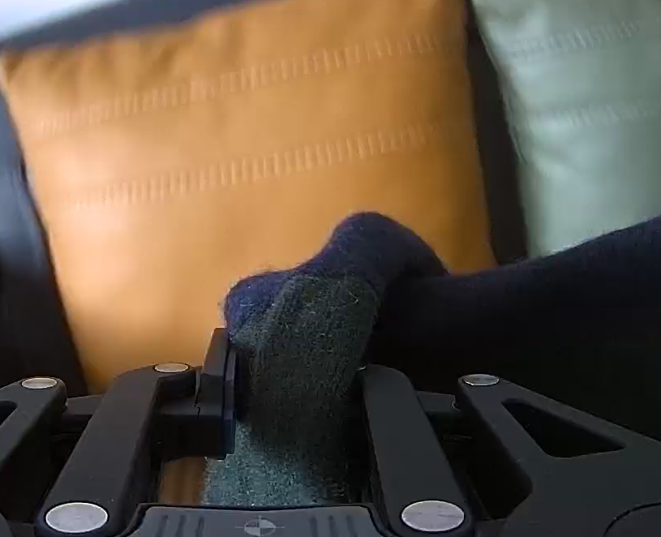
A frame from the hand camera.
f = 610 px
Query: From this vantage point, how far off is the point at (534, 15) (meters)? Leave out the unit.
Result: 0.455
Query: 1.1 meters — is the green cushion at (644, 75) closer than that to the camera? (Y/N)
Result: Y
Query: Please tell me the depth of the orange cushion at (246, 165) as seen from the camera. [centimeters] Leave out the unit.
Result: 47.0
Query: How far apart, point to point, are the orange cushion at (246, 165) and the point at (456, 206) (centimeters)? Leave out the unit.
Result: 17.4
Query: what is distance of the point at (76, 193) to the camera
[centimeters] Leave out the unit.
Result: 48.6
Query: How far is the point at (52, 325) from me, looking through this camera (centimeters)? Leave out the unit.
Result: 57.1
